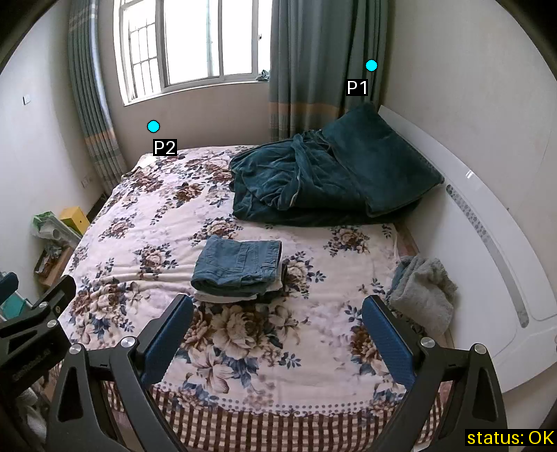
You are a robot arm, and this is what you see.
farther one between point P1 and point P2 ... point P2
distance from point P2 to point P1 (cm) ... 187.4
